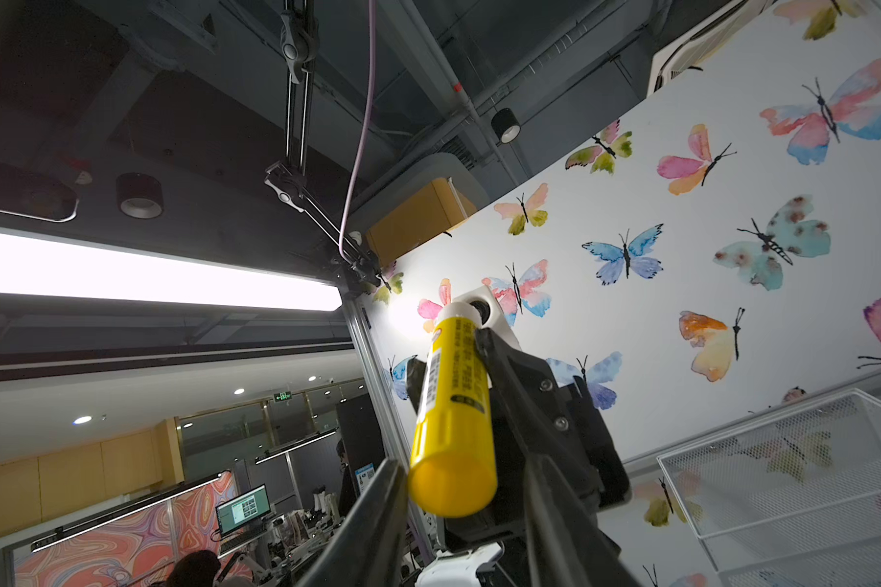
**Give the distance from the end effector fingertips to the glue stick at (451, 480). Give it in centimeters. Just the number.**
0.4

